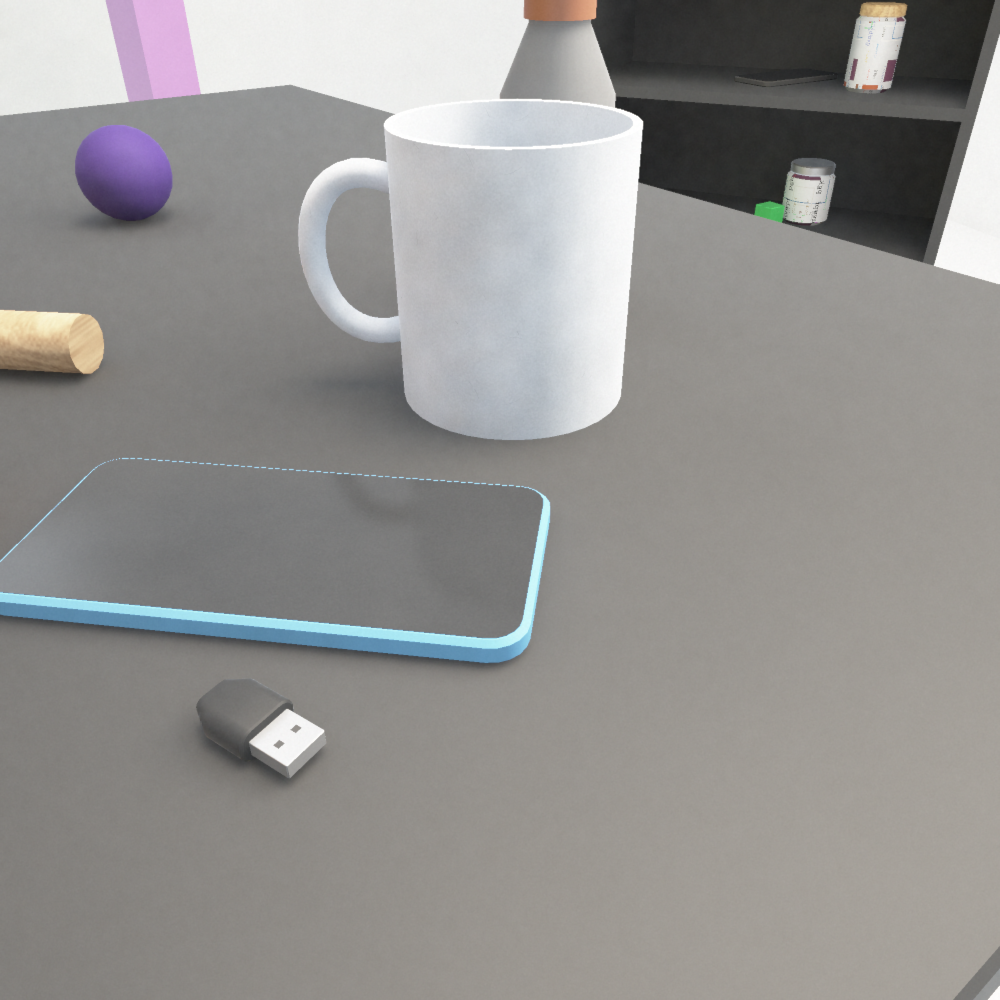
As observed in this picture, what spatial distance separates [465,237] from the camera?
0.275 metres

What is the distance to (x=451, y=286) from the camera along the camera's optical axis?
28.7 cm

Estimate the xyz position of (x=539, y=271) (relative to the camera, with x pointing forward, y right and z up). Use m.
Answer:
(0.279, 0.013, 0.075)

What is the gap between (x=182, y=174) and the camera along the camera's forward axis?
2.146 ft

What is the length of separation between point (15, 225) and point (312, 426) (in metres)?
0.358

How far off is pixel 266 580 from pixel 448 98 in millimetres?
3069

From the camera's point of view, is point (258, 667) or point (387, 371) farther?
point (387, 371)

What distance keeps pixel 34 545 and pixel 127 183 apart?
1.148ft

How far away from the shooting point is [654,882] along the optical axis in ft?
0.554

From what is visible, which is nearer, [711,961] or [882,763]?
[711,961]

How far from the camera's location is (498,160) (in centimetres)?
25.9

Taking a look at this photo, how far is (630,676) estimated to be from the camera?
0.705ft

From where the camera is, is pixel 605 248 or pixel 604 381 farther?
pixel 604 381

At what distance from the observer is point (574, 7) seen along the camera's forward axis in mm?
340

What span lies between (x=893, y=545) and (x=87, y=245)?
18.68 inches

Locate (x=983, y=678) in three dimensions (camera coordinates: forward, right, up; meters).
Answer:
(0.214, 0.121, -0.045)

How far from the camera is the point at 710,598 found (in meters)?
0.240

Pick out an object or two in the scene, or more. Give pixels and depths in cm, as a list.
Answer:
- mug (498, 260): 27.7 cm
- USB stick (258, 725): 19.1 cm
